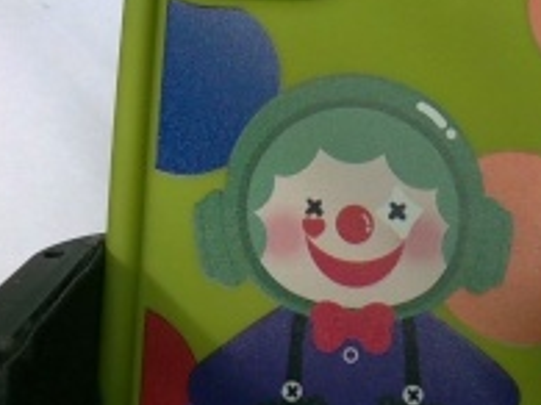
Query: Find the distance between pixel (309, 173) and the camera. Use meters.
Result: 0.083 meters
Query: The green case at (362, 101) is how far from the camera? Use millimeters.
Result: 85 millimeters
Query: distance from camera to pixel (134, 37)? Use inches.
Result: 3.4 inches
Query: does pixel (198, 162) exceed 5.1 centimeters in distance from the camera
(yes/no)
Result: yes
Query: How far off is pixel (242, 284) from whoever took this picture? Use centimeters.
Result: 8.0 centimeters
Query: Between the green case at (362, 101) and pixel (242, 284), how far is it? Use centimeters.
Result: 3.0 centimeters
